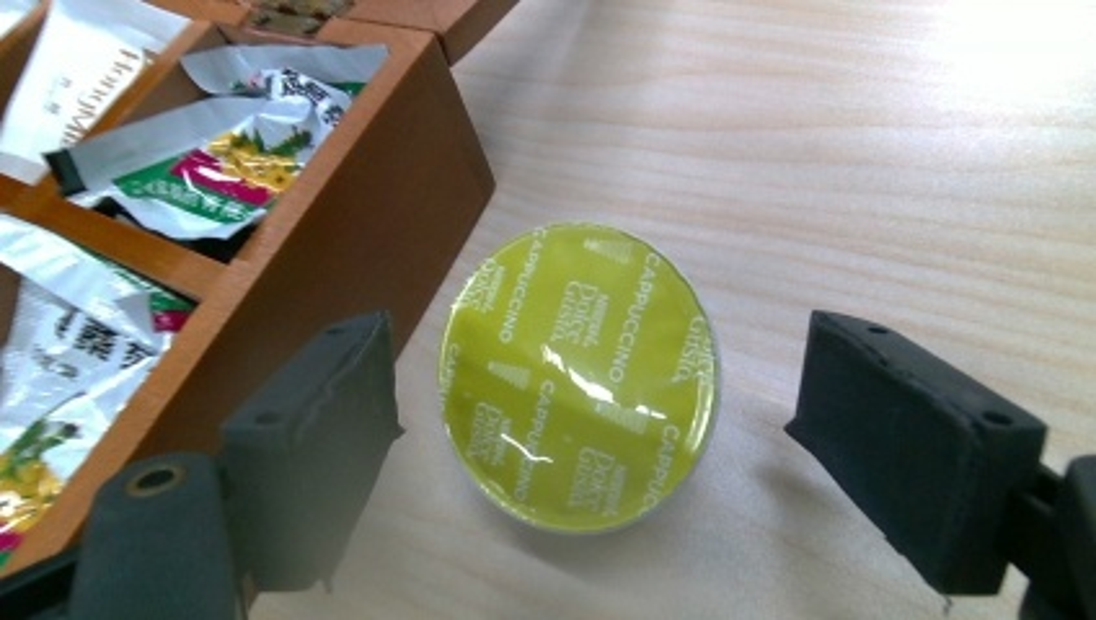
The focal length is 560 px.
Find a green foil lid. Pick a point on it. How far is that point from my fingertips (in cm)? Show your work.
Where the fingertips would meet: at (591, 342), depth ≈ 11.2 cm
Green foil lid: at (577, 370), depth ≈ 8.7 cm
Ahead = object depth − fingertip depth = 8.7 − 11.2 = -2.5 cm
Right of the fingertips ≈ -0.4 cm
Down from the fingertips ≈ 0.3 cm
Total distance = √(ahead² + right² + down²) = √((-2.5)² + (-0.4)² + 0.3²) = 2.5 cm
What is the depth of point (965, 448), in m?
0.062
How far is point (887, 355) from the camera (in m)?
0.077
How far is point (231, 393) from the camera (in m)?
0.100
